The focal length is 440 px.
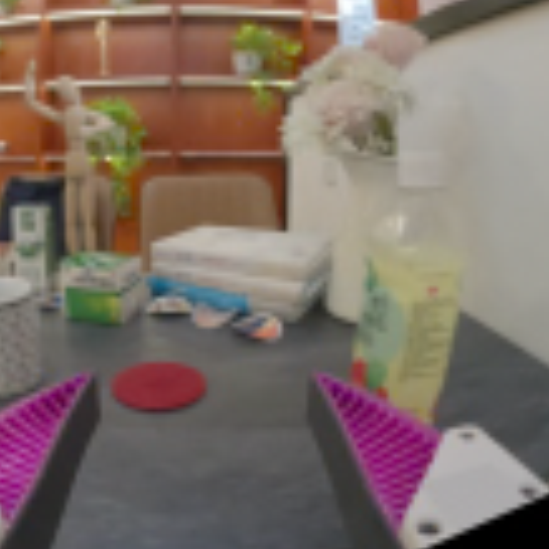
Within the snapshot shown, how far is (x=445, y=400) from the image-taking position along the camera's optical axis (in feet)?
1.209

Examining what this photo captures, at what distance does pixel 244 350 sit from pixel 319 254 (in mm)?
200

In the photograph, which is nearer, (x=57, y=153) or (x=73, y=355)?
(x=73, y=355)

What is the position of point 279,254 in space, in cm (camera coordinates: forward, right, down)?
(58.5, 0.7, -2.6)

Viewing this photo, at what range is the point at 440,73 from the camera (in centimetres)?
58.5

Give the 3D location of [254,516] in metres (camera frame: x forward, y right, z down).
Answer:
(0.242, -0.006, 0.151)

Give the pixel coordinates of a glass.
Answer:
[410,314]

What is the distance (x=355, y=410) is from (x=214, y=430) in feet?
0.770

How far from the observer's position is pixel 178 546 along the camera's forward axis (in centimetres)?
21.2

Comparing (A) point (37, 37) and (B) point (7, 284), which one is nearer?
(B) point (7, 284)

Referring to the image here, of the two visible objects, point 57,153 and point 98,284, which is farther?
point 57,153

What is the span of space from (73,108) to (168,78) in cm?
196.9

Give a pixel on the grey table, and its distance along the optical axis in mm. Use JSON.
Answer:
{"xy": [188, 450], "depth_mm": 305}

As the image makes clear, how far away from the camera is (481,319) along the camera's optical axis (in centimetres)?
54.1

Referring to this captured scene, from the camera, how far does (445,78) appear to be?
1.878ft

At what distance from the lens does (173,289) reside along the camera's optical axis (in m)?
0.614

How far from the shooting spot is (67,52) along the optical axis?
2.196 metres

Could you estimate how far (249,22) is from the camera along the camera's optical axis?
2.356 m

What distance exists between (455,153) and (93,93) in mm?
2358
